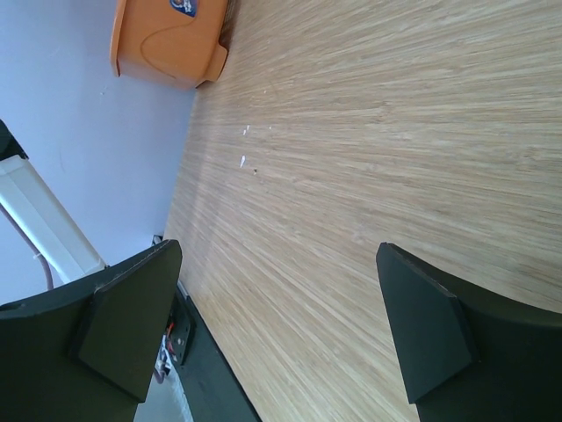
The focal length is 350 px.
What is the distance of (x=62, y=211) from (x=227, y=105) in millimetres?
280

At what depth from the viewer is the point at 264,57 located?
44.2 centimetres

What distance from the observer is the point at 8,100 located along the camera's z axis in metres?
0.650

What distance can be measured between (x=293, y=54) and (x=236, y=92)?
157 mm

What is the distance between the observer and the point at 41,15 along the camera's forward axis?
0.647 m

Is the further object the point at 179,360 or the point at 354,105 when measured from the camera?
the point at 179,360

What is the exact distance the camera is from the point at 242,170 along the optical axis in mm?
438

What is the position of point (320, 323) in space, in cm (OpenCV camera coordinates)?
(2.9, 8.5, 26.0)

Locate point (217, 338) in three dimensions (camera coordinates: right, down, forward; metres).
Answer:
(-0.080, 0.157, 0.420)

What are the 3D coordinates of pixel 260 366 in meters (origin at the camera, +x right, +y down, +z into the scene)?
(-0.021, 0.147, 0.323)

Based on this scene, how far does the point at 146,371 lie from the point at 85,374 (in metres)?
0.039

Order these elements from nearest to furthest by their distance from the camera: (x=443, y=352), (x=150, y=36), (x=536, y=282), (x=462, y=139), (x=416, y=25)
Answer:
(x=443, y=352) → (x=536, y=282) → (x=462, y=139) → (x=416, y=25) → (x=150, y=36)

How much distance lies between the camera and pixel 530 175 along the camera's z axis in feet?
0.505

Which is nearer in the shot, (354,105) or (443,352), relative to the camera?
(443,352)

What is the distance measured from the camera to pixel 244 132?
1.499 feet

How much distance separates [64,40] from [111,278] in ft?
2.530

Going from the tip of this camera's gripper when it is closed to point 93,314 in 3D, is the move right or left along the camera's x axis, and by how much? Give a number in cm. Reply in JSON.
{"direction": "left", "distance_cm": 4.4}

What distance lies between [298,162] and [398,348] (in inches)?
8.88

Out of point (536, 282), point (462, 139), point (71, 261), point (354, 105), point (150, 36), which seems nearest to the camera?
point (536, 282)

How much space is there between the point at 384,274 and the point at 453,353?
5.8 centimetres

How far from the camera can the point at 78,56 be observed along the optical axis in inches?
27.01

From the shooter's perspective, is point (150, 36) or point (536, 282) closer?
point (536, 282)

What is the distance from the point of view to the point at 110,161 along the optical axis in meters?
0.752

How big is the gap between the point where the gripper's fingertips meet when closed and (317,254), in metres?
0.133

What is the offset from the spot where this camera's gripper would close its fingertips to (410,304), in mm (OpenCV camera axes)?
(45, 13, -36)

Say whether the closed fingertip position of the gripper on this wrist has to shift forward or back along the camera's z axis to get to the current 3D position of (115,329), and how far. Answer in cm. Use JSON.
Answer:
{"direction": "back", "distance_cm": 5.5}

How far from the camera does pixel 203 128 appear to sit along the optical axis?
0.631 m
